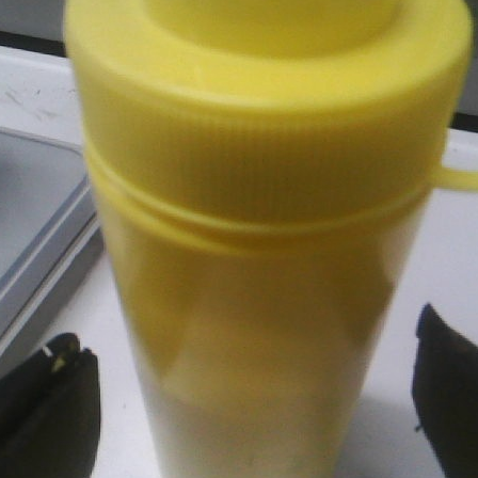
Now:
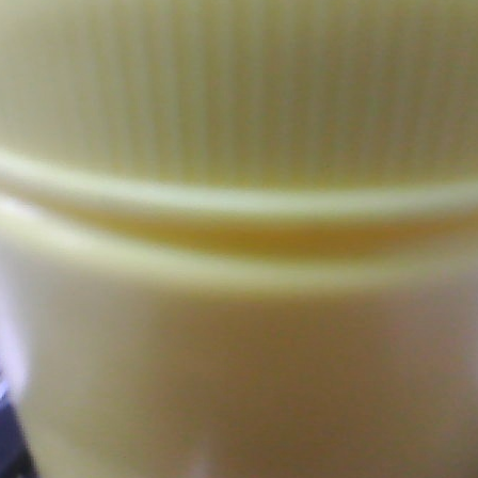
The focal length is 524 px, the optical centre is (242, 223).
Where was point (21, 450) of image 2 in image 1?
on the gripper
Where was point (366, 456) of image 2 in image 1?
on the gripper
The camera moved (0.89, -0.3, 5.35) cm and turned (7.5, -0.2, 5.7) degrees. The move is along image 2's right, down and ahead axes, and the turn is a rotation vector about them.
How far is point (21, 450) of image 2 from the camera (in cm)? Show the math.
Same point in image 1: it moves with the camera, so can't triangulate
Estimated depth ≈ 6.0 cm
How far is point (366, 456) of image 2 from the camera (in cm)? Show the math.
Same point in image 1: it moves with the camera, so can't triangulate
Estimated depth ≈ 6.9 cm
